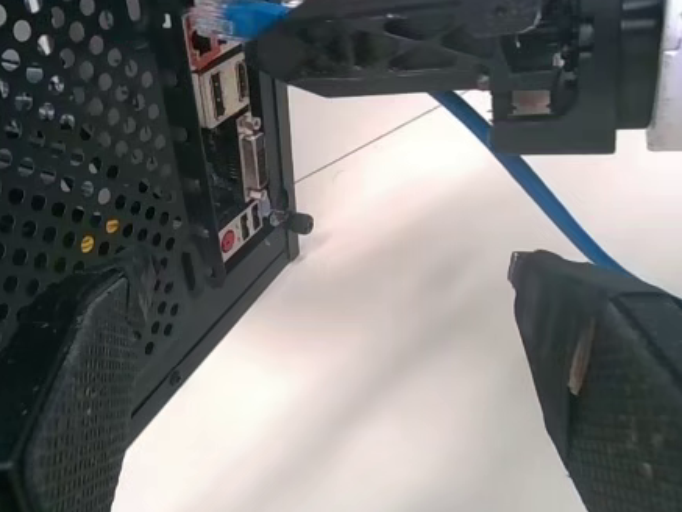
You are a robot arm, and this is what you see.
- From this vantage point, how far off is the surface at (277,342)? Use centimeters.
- 26.1 centimeters.
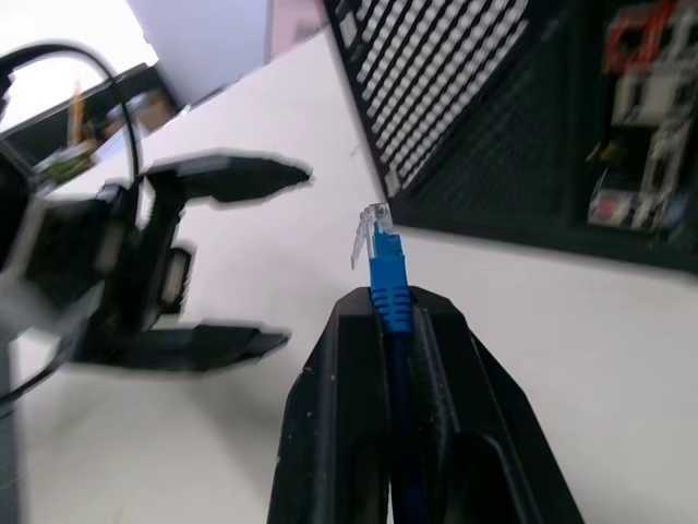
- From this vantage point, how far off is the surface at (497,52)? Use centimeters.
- 19.8 centimeters.
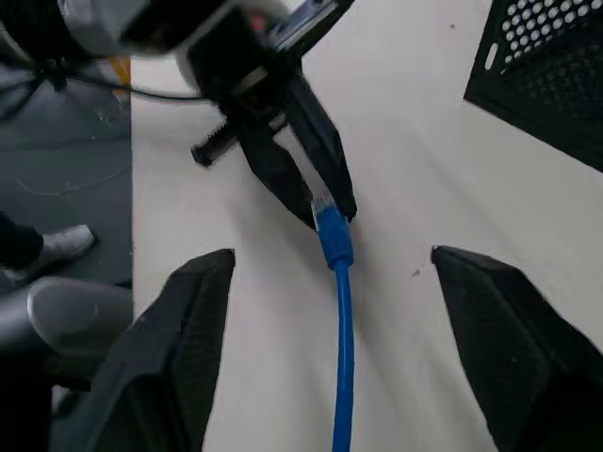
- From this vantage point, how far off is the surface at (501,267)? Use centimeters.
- 7.9 centimeters.
